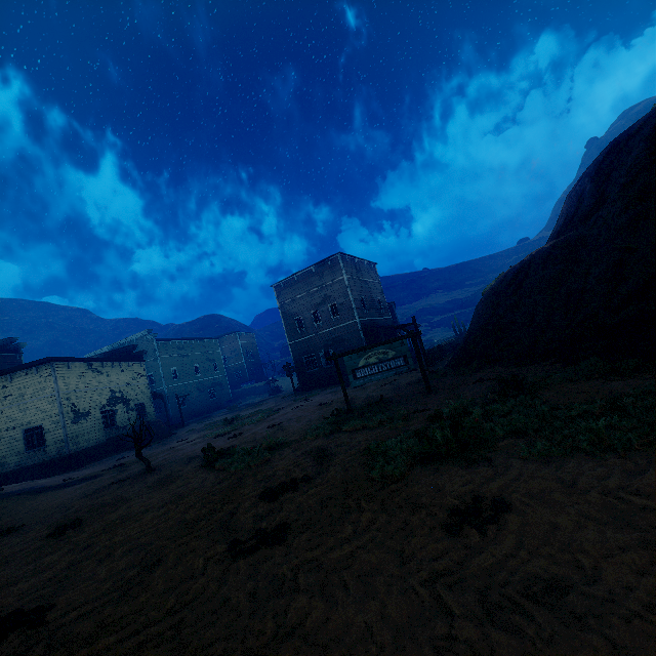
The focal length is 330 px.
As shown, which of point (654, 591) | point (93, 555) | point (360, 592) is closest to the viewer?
point (654, 591)

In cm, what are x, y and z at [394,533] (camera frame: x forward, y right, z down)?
(349, 70, 219)

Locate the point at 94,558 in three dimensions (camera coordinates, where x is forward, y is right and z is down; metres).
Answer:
(5.10, -3.63, 3.58)

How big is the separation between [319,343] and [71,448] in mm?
19373

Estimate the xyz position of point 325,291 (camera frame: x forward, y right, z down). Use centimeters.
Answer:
(2992, -23, -332)

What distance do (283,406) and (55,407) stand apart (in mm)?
14583

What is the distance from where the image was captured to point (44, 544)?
6.60 meters

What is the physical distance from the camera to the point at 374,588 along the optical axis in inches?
109

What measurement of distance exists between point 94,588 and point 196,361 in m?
47.3

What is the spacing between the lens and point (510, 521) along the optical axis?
123 inches

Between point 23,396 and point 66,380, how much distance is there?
8.08ft

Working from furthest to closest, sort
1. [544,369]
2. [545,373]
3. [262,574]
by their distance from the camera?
[544,369] → [545,373] → [262,574]

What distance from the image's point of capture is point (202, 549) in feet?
14.3

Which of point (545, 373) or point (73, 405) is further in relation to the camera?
point (73, 405)

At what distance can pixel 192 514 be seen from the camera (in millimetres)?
5902

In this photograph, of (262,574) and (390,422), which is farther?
(390,422)

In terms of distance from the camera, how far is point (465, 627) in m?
2.13

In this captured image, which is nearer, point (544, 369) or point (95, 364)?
point (544, 369)

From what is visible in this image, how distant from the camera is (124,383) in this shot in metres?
27.9

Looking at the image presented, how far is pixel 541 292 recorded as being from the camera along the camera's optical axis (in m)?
10.8

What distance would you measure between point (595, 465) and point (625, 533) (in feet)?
4.28

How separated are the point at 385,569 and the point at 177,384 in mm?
46473

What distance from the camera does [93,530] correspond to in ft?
21.5
